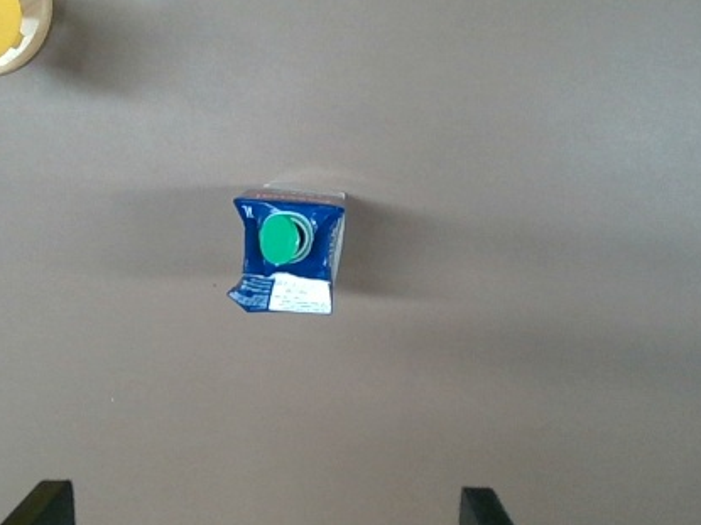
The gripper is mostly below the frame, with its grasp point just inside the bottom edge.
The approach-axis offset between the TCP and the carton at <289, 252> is 24.1 cm.
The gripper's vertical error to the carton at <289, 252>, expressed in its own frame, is 5.6 cm up.
